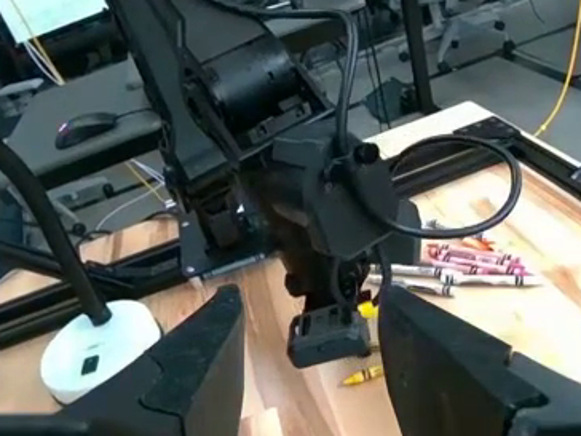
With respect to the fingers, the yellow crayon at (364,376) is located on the right.
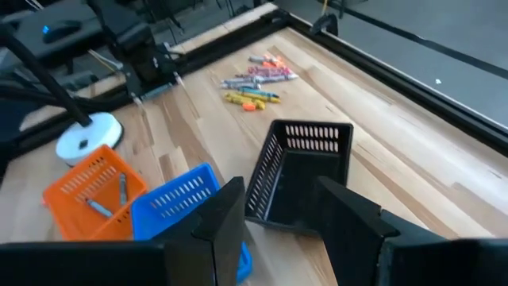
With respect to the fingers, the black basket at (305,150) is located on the right.
